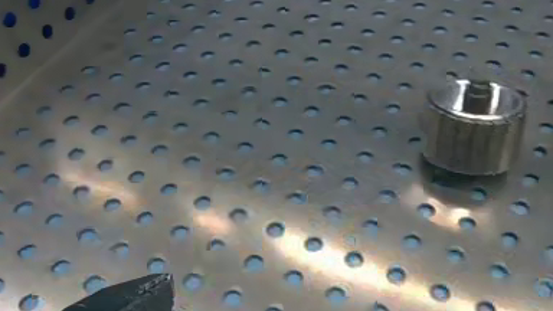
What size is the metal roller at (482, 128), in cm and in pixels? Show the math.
Actual span ≈ 3.8 cm
Edge pixels: (421, 120), (521, 134)
Span in the image = sqrt((521 - 421)^2 + (134 - 120)^2) = 101 px
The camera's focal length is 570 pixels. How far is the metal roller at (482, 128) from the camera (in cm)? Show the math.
Depth = focal length * actual span / span in the image = 570 * 3.8 / 101 = 21.4 cm
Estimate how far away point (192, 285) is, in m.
0.209
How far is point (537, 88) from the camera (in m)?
0.266
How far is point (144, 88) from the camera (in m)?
0.273
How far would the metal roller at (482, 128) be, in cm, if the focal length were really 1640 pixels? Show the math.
Depth = focal length * actual span / span in the image = 1640 * 3.8 / 101 = 61.7 cm
